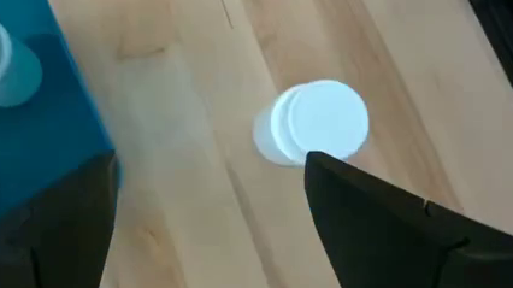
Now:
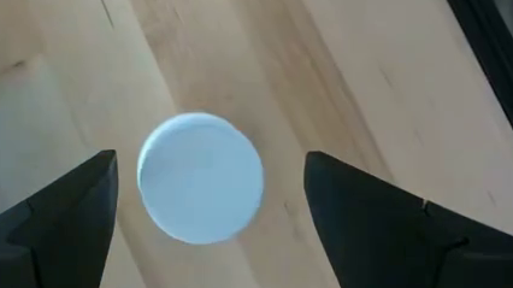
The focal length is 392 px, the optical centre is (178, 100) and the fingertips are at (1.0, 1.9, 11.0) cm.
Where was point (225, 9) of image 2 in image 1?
[316, 23]
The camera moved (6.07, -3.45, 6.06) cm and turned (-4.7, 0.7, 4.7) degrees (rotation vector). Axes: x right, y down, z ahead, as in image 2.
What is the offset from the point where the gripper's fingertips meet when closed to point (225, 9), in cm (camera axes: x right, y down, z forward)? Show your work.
Same point in image 1: (316, 23)
Lens distortion: small
With the camera's turn undone = (316, 23) rotated by (4.7, -0.7, -4.7) degrees = (305, -22)
Disparity in x = 305 - 225 = 80 px
Pixels from centre = 305 - 178 = 127 px
Depth = (focal length * move right - pixels from centre * move ahead) / disparity = (392 * 6.07 - 127 * 6.06) / 80 = (2379.44 - 769.62) / 80 = 1609.82 / 80 = 20.1 cm
Right of the camera = (x - centre x) * depth / focal length = (225 - 178) * 20.1 / 392 = 2.4 cm
Down from the camera = (y - centre y) * depth / focal length = (9 - 100) * 20.1 / 392 = -4.7 cm
From the fingertips = (right, down, depth) - fingertips = (2.4, -4.7, 20.1) - (1.0, 1.9, 11.0) = (1.4, -6.6, 9.1) cm
Between the fingers? no
